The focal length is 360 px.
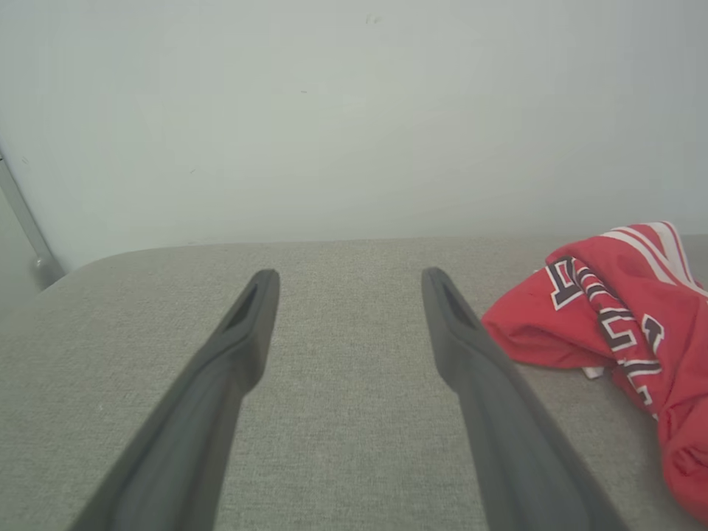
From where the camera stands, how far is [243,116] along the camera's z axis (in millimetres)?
570

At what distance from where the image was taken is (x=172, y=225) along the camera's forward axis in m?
0.682

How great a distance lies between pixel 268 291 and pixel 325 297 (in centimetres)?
24.8

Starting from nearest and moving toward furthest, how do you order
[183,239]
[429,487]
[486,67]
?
[429,487] < [486,67] < [183,239]

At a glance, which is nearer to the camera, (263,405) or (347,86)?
(263,405)

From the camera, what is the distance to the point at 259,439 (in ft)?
0.726

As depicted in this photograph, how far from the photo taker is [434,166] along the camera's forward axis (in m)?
0.592

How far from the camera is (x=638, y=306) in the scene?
21.4cm

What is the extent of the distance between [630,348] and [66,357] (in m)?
0.412

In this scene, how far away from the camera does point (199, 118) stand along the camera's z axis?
22.64 inches

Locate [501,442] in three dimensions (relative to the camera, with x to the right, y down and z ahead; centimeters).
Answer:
(2.5, 3.0, 6.1)

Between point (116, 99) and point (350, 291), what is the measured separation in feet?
1.722

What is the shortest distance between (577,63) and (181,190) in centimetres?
67.5

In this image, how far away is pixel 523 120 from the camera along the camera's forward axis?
548 millimetres

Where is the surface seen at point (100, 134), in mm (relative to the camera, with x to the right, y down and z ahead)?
(-427, -221, 597)

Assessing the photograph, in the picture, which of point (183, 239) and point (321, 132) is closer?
point (321, 132)

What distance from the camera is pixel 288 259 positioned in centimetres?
41.9
